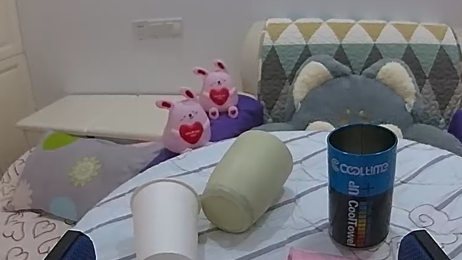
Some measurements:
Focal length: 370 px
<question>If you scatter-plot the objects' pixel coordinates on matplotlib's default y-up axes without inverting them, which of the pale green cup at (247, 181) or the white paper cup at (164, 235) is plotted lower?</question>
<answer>The pale green cup.</answer>
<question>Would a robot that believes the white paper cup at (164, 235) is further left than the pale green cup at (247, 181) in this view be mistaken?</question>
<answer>No.</answer>
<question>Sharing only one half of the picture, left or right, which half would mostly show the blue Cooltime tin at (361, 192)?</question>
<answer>Right.</answer>
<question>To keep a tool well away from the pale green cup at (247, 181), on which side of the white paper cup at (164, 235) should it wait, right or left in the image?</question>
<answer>Left.</answer>
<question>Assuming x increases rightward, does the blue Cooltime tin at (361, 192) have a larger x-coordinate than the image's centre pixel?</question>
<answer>Yes.</answer>
